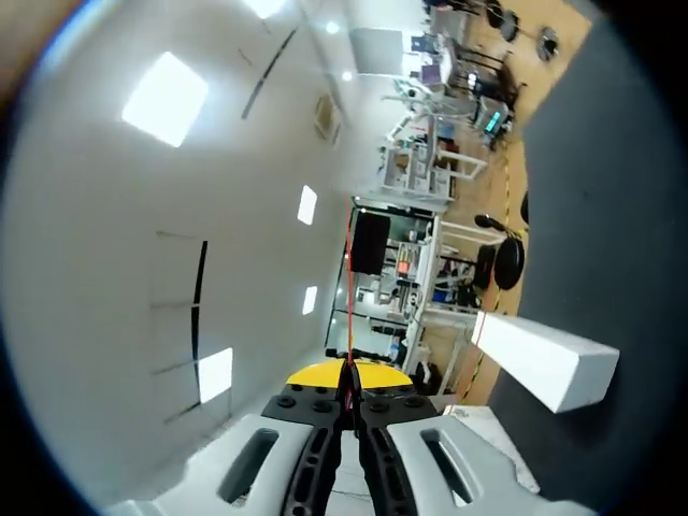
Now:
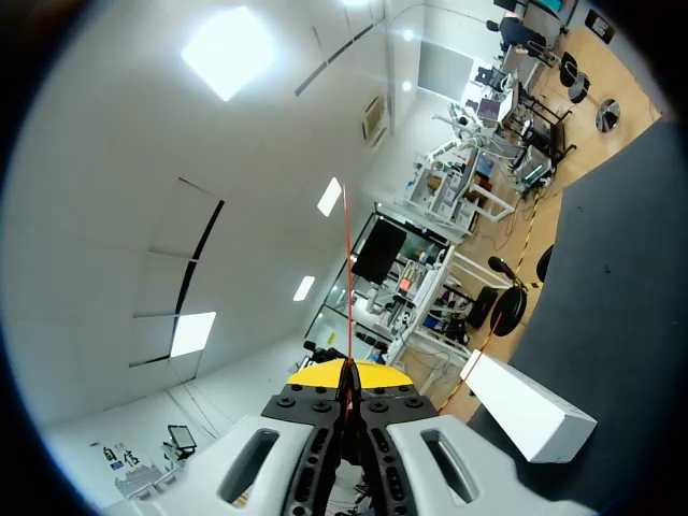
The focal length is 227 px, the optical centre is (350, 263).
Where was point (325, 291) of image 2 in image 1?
[331, 297]
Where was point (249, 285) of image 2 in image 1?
[256, 313]
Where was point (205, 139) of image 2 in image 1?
[170, 188]
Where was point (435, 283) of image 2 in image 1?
[431, 257]
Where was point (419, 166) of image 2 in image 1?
[383, 149]
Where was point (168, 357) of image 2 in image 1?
[199, 404]
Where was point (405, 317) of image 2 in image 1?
[413, 298]
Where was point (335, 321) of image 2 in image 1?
[349, 322]
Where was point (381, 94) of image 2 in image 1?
[324, 92]
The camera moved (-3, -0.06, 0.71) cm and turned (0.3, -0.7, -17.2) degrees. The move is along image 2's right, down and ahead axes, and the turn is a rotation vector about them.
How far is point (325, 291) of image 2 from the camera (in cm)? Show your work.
Match in image 1: (331, 297)
Lens distortion: small
With the camera's turn undone = (331, 297) rotated by (-0.3, 0.7, 17.2) degrees = (324, 291)
Shift in x = 324 - 325 = -1 px, too small to triangulate
Depth by eye ≈ 626.9 cm
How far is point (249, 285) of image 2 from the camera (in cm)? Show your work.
Match in image 1: (256, 313)
Lens distortion: too large to triangulate
Depth by eye ≈ 284.5 cm
